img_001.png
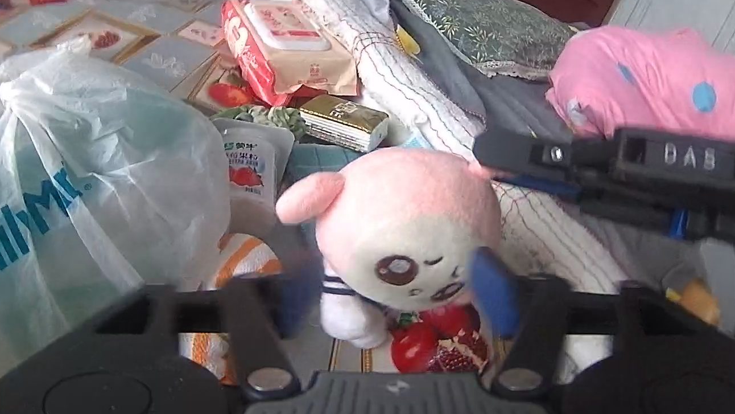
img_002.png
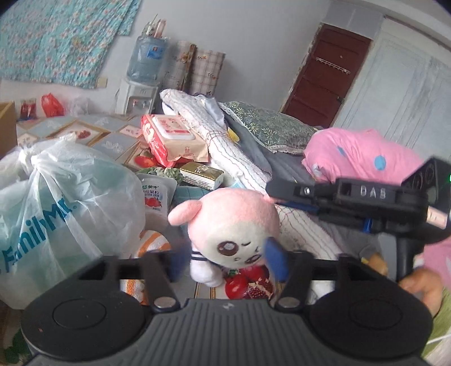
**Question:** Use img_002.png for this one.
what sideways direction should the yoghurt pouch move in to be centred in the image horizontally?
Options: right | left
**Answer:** right

